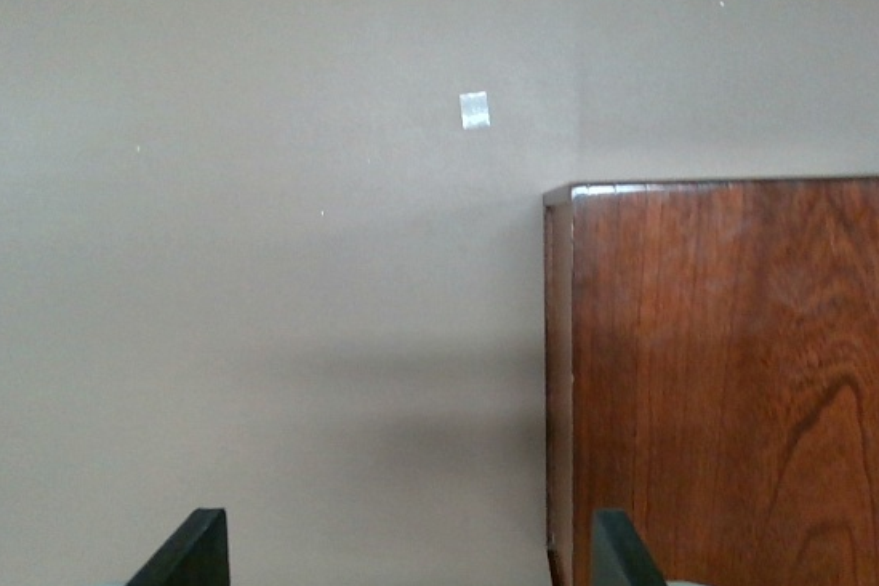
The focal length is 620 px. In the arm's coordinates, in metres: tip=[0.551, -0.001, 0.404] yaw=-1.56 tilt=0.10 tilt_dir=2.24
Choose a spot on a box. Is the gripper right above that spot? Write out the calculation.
Box: at (764, 410)
Where the gripper would land: (472, 292)
Offset right in the picture ~ 0.178 m
Offset up in the picture ~ -0.040 m
Picture right, in the arm's axes = (cos(yaw), sin(yaw)) = (cos(-1.56), sin(-1.56)) = (0.011, -1.000)
Picture up, in the arm's axes = (-sin(yaw), cos(yaw)) = (1.000, 0.011)
Move = offset right * picture right + offset up * picture up = 0.178 * (0.011, -1.000) + (-0.040) * (1.000, 0.011) = (-0.038, -0.178) m
New position = tip + move = (0.551, -0.001) + (-0.038, -0.178) = (0.513, -0.179) m
Distance to move = sqrt((-0.038)**2 + (-0.178)**2) = 0.182 m
Lined up (within 0.02 m)? 0.182 >= 0.02, so no
